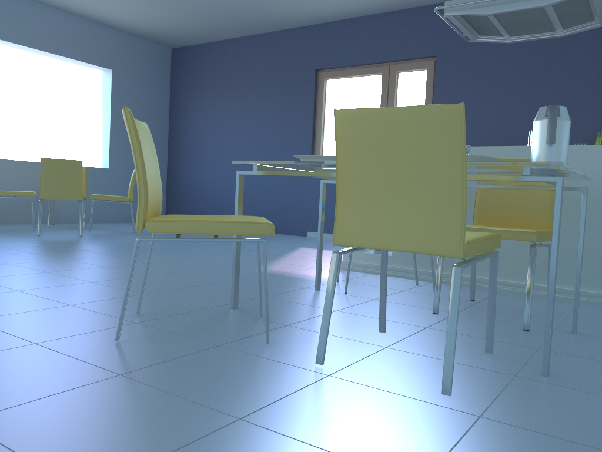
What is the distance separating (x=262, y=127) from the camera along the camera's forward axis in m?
6.58

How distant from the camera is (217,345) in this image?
5.20 feet

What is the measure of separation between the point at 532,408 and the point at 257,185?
5617 mm

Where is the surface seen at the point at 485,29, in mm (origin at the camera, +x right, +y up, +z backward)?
(1171, 1245, -3301)

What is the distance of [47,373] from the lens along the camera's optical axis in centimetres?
127

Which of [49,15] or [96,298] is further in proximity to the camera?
[49,15]

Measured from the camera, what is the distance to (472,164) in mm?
1516

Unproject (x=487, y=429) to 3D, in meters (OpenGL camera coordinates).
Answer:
(0.39, -0.42, -1.08)

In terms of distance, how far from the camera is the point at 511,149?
2836 mm

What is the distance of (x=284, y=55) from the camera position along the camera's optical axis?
20.9 ft

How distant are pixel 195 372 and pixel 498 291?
6.73 feet

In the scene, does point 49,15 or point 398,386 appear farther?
point 49,15

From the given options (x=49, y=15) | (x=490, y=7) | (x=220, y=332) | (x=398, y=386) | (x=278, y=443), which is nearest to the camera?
(x=278, y=443)

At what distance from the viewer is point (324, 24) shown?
6047 mm

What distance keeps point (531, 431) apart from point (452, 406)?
17 cm

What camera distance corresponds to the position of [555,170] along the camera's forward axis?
5.11 ft

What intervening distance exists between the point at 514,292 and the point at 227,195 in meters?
4.69

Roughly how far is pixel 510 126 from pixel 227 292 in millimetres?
3619

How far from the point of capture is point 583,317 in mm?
2290

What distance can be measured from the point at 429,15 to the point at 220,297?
426 centimetres

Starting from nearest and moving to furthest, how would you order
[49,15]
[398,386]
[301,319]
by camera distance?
[398,386] < [301,319] < [49,15]

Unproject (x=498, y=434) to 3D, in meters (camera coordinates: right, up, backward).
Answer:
(0.40, -0.42, -1.06)

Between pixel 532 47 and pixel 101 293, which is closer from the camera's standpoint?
pixel 101 293
